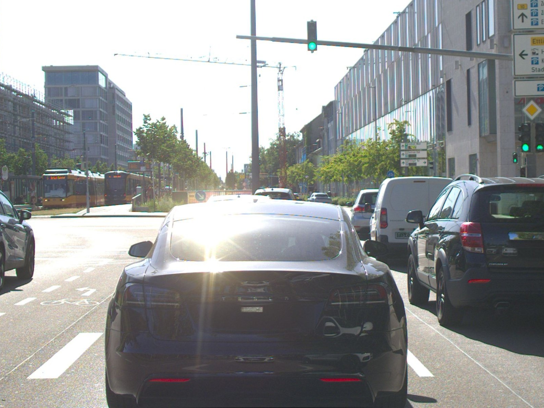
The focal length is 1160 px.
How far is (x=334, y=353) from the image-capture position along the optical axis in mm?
6746

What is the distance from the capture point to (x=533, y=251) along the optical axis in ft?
40.1

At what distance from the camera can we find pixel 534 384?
937 centimetres

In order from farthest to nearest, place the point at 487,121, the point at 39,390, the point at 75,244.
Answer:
the point at 487,121, the point at 75,244, the point at 39,390

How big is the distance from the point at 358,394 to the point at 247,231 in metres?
1.16

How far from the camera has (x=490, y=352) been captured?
11.3 metres

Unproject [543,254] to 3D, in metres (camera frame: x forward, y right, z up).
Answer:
(12.15, 2.83, -0.52)

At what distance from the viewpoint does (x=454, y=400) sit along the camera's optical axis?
8.61m

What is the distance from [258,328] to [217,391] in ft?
1.42

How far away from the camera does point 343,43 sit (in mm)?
32137

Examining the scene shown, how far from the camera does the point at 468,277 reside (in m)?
12.6

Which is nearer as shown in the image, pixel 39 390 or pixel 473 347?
pixel 39 390

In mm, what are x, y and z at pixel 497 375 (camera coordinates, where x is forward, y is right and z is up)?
(9684, 1870, -1415)

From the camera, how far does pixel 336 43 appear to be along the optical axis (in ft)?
105

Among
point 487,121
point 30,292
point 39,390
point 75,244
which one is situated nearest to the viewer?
point 39,390

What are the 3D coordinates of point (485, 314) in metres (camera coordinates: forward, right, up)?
(12.90, 2.36, -1.21)

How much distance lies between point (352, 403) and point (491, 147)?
67063 mm

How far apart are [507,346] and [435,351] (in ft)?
3.41

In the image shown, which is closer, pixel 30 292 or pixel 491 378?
pixel 491 378

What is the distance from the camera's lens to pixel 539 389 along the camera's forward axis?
9.11m

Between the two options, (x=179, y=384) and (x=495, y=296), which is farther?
(x=495, y=296)

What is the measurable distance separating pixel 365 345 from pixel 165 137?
66707mm

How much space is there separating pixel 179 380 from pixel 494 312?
631 centimetres
